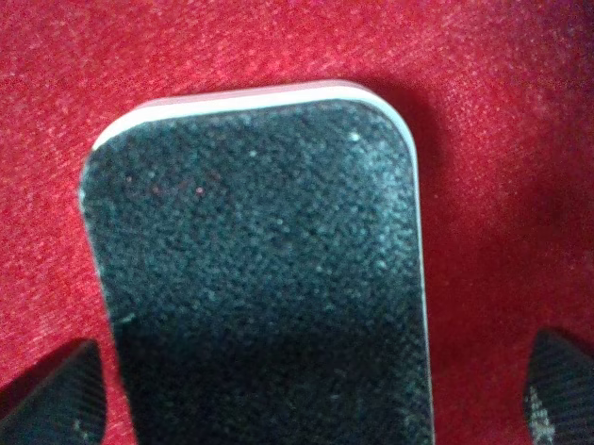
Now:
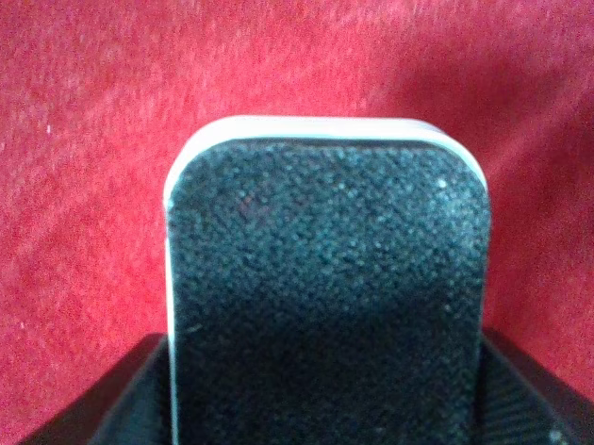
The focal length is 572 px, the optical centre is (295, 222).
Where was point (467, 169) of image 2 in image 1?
moved
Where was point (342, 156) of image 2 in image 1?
moved
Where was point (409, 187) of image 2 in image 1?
moved
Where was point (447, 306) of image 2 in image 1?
moved
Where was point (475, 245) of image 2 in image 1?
moved
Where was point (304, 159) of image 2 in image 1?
moved
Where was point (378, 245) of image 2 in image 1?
moved
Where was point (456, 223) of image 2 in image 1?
moved
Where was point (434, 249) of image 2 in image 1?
moved
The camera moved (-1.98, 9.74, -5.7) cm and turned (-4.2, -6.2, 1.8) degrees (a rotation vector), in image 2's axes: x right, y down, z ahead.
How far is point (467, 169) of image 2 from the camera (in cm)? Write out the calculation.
Match in image 1: it moved, so can't triangulate
Depth ≈ 9.7 cm
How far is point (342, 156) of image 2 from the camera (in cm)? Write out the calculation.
Match in image 1: it moved, so can't triangulate
Depth ≈ 9.5 cm
